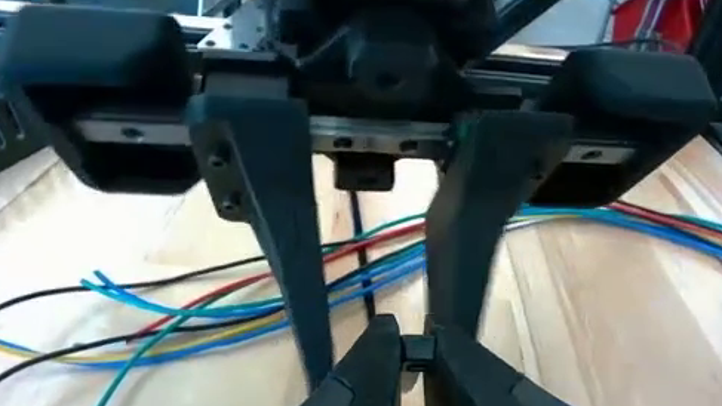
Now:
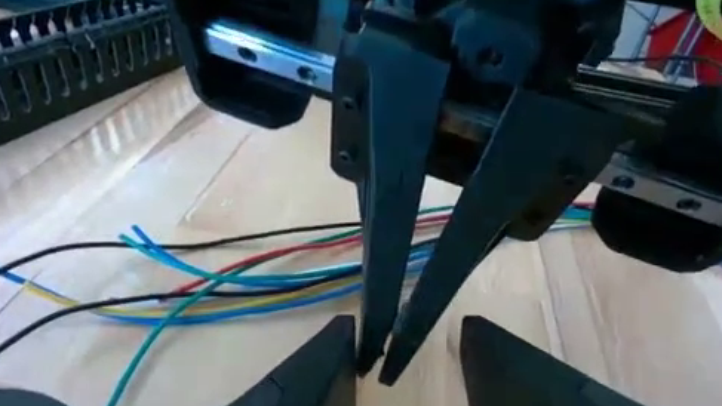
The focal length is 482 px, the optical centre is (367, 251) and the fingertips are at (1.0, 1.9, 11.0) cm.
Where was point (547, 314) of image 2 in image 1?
[518, 314]
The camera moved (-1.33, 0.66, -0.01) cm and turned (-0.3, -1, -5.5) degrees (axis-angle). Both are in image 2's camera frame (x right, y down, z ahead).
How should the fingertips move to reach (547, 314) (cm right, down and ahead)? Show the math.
Match in image 1: (518, 314)
Lens distortion: small
With the camera's turn undone = (518, 314) rotated by (0.3, 1, 5.5) degrees = (520, 326)
Disparity in x = 520 - 547 = -27 px
Pixels from centre = 520 - 367 = 153 px
Depth = (focal length × move right - pixels from centre × move ahead) / disparity = (482 × (-1.33) - 153 × (-0.01)) / (-27) = (-641.06 - (-1.53)) / (-27) = -639.53 / (-27) = 23.7 cm
Right of the camera = (x - centre x) × depth / focal length = (547 - 367) × 23.7 / 482 = 8.9 cm
Down from the camera = (y - centre y) × depth / focal length = (314 - 251) × 23.7 / 482 = 3.1 cm
Offset = (right, down, depth) - fingertips = (8.9, 3.1, 23.7) - (1.0, 1.9, 11.0) = (7.9, 1.2, 12.7) cm
If I closed now, would that point be between the fingertips? no
